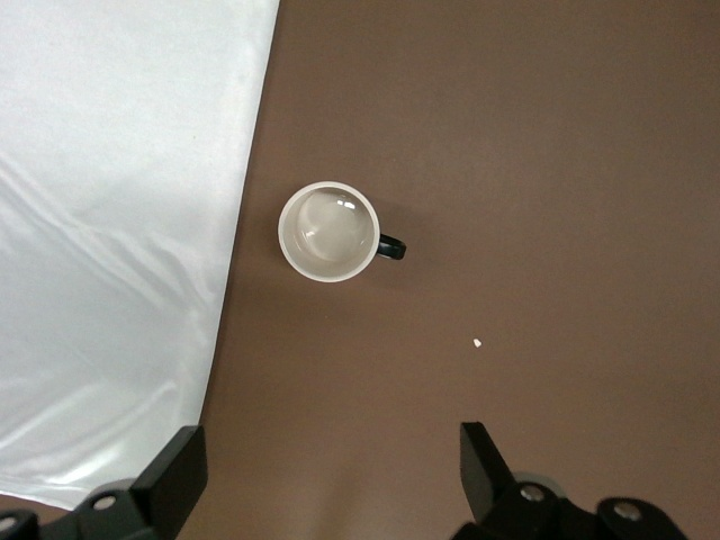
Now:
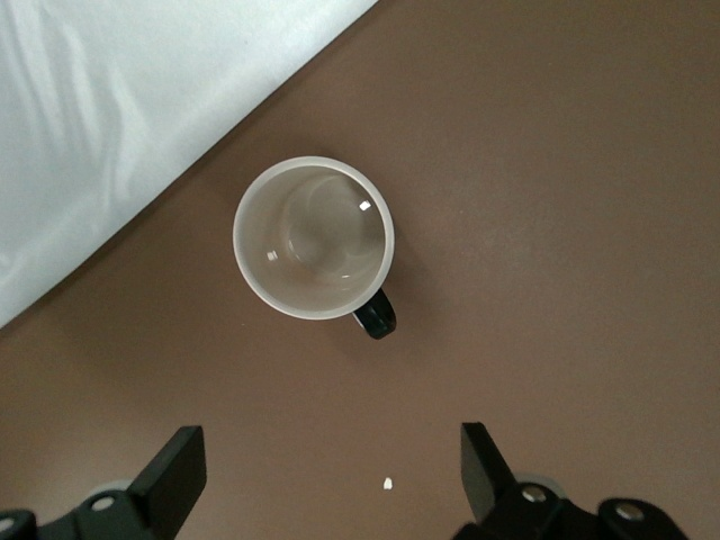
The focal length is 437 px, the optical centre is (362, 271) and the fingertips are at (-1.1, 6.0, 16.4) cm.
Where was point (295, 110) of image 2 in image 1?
[264, 178]
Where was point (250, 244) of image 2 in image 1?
[299, 260]
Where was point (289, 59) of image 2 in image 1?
[241, 154]
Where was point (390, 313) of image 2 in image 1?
[397, 241]
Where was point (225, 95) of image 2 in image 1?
[222, 200]
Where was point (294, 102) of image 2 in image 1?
[260, 175]
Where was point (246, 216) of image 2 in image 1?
[287, 246]
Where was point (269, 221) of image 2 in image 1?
[297, 245]
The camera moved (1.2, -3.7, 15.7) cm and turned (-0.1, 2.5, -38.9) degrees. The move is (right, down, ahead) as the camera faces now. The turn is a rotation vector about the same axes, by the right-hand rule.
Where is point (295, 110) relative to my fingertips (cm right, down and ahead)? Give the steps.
In image 1: (264, 178)
Lens distortion: small
With the camera's turn undone = (264, 178) rotated by (0.1, -2.5, 38.9) degrees = (327, 129)
Shift in x = 327 - 295 = 32 px
Pixels from centre = 327 - 362 = -35 px
Depth = (focal length · move right - pixels from centre · move ahead) / shift = (437 · 1.2 - (-35) · 15.7) / 32 = (524.4 - (-549.5)) / 32 = 1073.9 / 32 = 33.6 cm
Right of the camera = (x - centre x) · depth / focal length = (295 - 362) · 33.6 / 437 = -5.2 cm
Down from the camera = (y - centre y) · depth / focal length = (110 - 271) · 33.6 / 437 = -12.4 cm
From the fingertips = (right, down, depth) - fingertips = (-5.2, -12.4, 33.6) - (-1.1, 6.0, 16.4) = (-4.1, -18.4, 17.2) cm
Between the fingers? no
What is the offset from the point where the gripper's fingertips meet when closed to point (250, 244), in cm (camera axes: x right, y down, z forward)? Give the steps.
In image 1: (299, 260)
Lens distortion: small
With the camera's turn undone = (299, 260) rotated by (0.1, -2.5, 38.9) degrees = (302, 216)
Shift in x = 302 - 250 = 52 px
Pixels from centre = 302 - 362 = -60 px
Depth = (focal length · move right - pixels from centre · move ahead) / shift = (437 · 1.2 - (-60) · 15.7) / 52 = (524.4 - (-942)) / 52 = 1466.4 / 52 = 28.2 cm
Right of the camera = (x - centre x) · depth / focal length = (250 - 362) · 28.2 / 437 = -7.2 cm
Down from the camera = (y - centre y) · depth / focal length = (244 - 271) · 28.2 / 437 = -1.7 cm
From the fingertips = (right, down, depth) - fingertips = (-7.2, -1.7, 28.2) - (-1.1, 6.0, 16.4) = (-6.1, -7.7, 11.8) cm
Between the fingers? no
